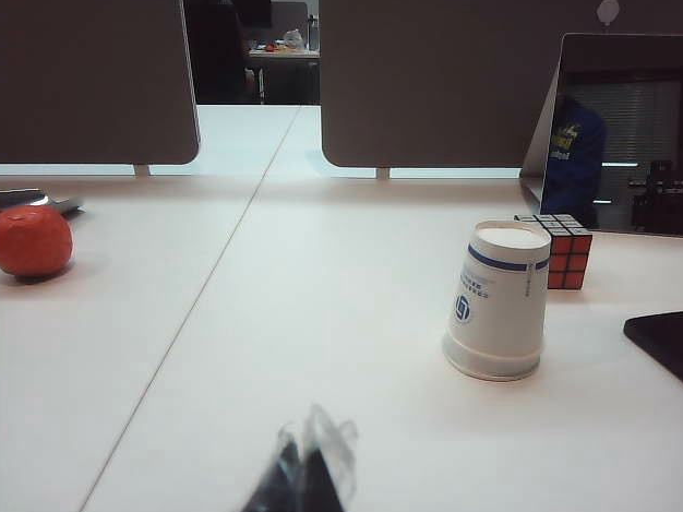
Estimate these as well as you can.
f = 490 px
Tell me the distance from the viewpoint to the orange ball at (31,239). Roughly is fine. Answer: The orange ball at (31,239) has a depth from the camera of 47 cm.
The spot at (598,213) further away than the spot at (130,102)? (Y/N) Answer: N.
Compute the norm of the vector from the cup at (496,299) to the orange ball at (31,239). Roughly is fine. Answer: The direct distance between the cup at (496,299) and the orange ball at (31,239) works out to 42 cm.
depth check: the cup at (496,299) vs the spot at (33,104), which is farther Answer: As for the cup at (496,299) and the spot at (33,104), the farther away is the spot at (33,104).
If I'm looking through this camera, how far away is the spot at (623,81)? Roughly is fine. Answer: The estimated depth of the spot at (623,81) from the camera is 58 cm.
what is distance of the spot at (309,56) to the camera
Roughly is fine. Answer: Relative to the camera, the spot at (309,56) sits at a depth of 325 cm.
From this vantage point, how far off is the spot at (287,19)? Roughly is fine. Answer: The range from the camera to the spot at (287,19) is 367 cm.
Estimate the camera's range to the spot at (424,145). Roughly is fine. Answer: The camera is separated from the spot at (424,145) by 78 cm.
